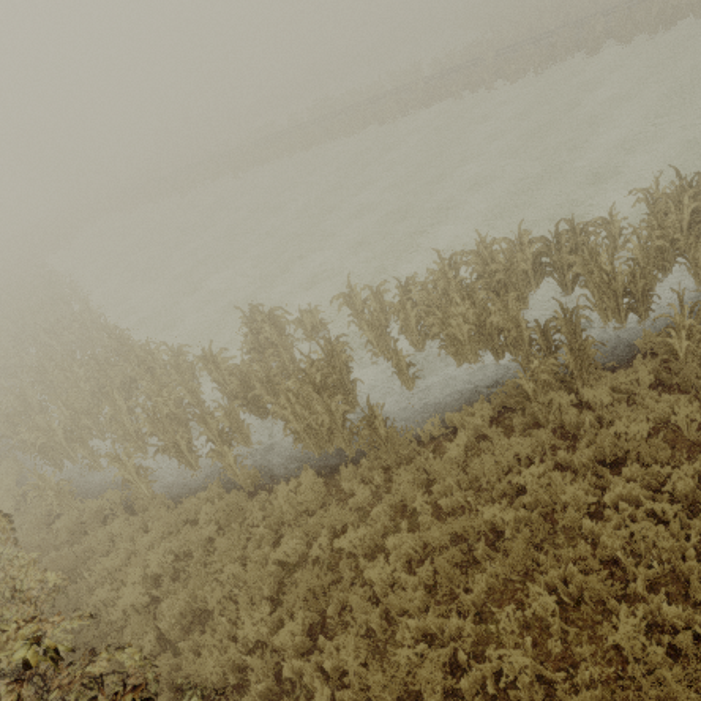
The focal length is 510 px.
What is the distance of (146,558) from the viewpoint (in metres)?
9.44

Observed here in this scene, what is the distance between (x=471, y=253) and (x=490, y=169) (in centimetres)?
1038

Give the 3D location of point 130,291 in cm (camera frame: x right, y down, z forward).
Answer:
(-1163, -326, 2659)

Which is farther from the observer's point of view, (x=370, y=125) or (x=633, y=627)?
(x=370, y=125)

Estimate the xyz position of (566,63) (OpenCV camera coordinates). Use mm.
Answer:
(12103, -16155, 26861)

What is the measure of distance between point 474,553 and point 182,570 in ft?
18.1

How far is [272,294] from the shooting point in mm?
19238

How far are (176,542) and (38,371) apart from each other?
41.4 feet

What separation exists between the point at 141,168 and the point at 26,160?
506 inches

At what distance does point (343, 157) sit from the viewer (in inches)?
1239

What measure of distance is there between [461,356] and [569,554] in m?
4.58

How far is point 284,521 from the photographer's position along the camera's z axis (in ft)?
31.7

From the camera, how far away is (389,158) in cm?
2725

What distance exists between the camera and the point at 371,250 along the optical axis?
18.8 m

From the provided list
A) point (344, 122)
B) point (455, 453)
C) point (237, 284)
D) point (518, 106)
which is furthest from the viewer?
point (344, 122)

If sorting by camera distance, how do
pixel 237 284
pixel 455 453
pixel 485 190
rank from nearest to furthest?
1. pixel 455 453
2. pixel 485 190
3. pixel 237 284

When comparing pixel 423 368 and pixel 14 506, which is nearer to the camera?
pixel 423 368

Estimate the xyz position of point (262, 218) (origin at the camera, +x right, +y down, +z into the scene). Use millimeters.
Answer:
(-4887, -7482, 27680)

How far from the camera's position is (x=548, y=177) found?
17.7 metres

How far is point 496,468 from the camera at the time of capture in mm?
8291

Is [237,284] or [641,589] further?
[237,284]
